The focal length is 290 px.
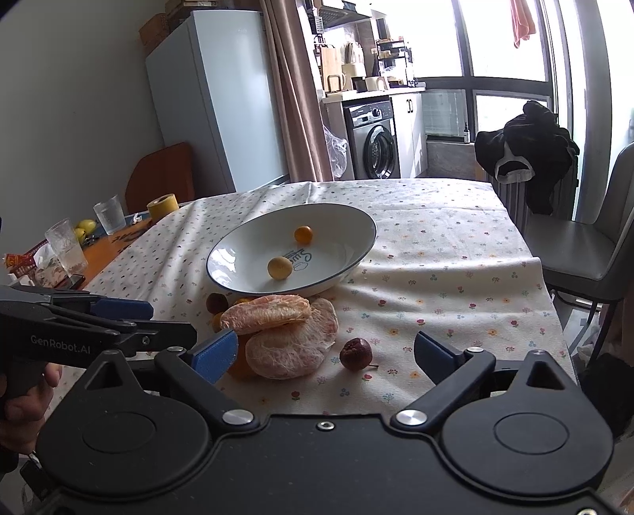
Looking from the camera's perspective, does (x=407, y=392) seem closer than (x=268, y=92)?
Yes

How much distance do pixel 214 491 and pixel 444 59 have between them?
306.4 centimetres

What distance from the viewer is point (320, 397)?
0.667 ft

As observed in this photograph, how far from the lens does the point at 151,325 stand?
0.15 m

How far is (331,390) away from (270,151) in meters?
1.25

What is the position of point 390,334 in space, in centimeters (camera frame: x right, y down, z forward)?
(5.6, 6.3, 24.5)

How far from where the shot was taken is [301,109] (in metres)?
1.26

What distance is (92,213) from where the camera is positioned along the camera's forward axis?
1.09 m

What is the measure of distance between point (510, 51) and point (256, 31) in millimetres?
2146

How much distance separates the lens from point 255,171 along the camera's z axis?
1225 mm

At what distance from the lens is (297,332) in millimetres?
227

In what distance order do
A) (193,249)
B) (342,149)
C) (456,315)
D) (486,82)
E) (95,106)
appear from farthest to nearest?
(486,82), (342,149), (95,106), (193,249), (456,315)

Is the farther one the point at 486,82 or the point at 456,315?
the point at 486,82

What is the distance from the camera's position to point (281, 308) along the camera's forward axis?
227mm

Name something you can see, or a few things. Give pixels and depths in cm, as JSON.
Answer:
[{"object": "yellow tape roll", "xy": [163, 206], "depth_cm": 64.0}, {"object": "small orange fruit", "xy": [303, 234], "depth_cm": 38.9}, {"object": "white plate", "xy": [353, 222], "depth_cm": 37.4}]

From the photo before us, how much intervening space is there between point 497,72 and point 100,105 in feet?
9.50

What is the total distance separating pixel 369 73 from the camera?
8.080ft

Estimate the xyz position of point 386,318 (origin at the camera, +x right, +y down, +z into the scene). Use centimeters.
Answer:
(5.6, 5.2, 26.2)
